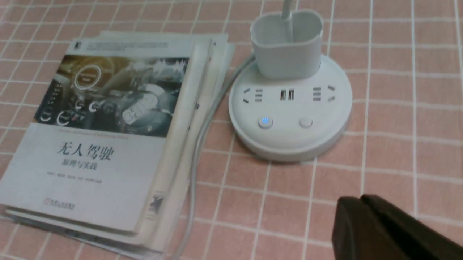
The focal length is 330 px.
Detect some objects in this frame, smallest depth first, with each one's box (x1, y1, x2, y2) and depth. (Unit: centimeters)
1. book: [7, 32, 234, 259], 33.6 cm
2. white desk lamp: [171, 0, 352, 260], 35.6 cm
3. book: [0, 38, 208, 232], 38.5 cm

